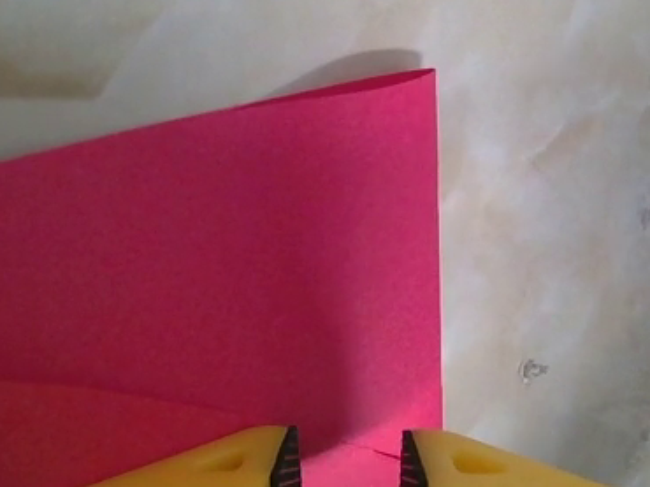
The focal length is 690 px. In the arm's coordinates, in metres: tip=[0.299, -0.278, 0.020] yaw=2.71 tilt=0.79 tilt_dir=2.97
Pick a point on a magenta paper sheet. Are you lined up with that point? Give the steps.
Magenta paper sheet: pixel (144, 273)
Spot straight below the gripper: (320, 442)
Error right in the picture ≈ -0.024 m
Error up in the picture ≈ 0.032 m
Picture right, in the arm's axes = (cos(yaw), sin(yaw)) = (cos(2.71), sin(2.71)) = (-0.908, 0.418)
Picture up, in the arm's axes = (-sin(yaw), cos(yaw)) = (-0.418, -0.908)
Move = error right × picture right + error up × picture up = -0.024 × (-0.908, 0.418) + 0.032 × (-0.418, -0.908) = (0.008, -0.039) m
New position = tip + move = (0.299, -0.278) + (0.008, -0.039) = (0.307, -0.317) m
Length of the move = √(0.008² + (-0.039)²) = 0.040 m
Lined up (within 0.02 m)? 0.040 ≥ 0.02, so no
